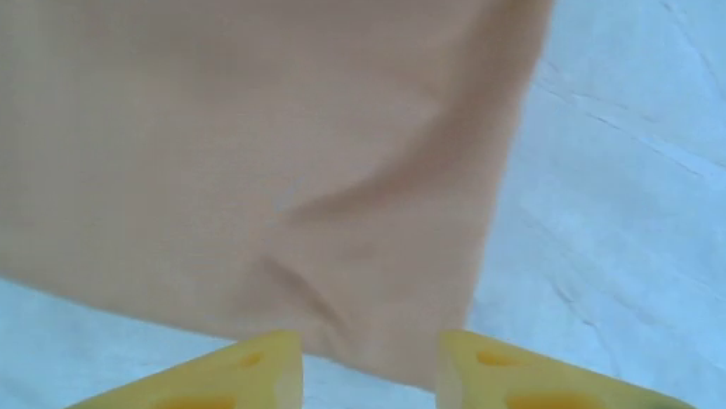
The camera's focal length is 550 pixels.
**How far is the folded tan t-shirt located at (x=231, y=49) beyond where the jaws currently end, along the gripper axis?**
About 110 mm

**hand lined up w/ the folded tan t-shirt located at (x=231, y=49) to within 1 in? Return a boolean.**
False

